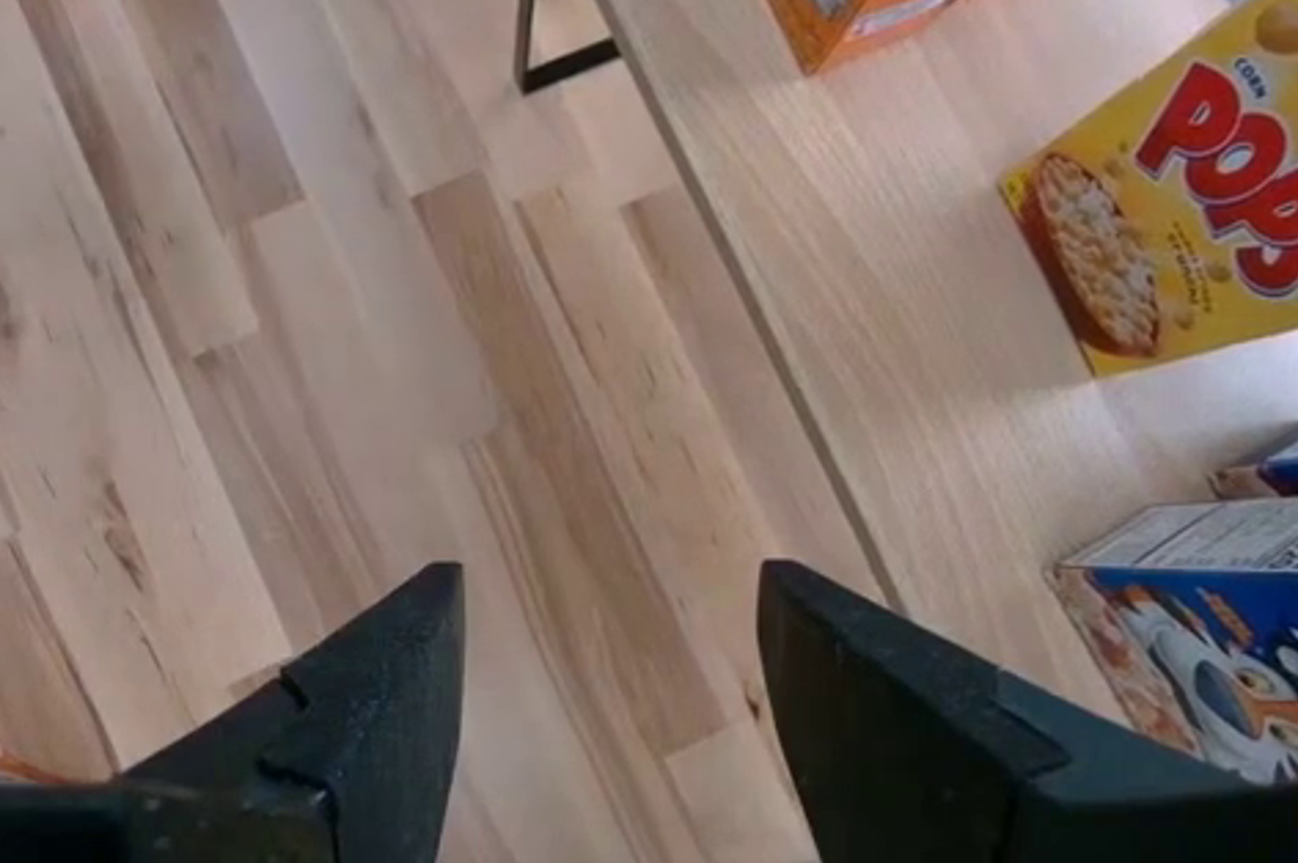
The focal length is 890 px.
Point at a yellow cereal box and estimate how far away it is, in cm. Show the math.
Location: (1211, 213)
Edges: (1195, 43), (1273, 332)
Size in pixels = √((1273 − 1195)² + (332 − 43)²) = 299 px
Physical size ≈ 7.3 cm
Depth = focal length × physical size ÷ size in pixels = 890 × 7.3 ÷ 299 = 21.7 cm
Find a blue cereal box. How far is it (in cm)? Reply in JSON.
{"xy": [1233, 597], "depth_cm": 20.6}
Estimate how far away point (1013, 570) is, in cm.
27.4
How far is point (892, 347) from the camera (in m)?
0.280
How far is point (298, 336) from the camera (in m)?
0.416
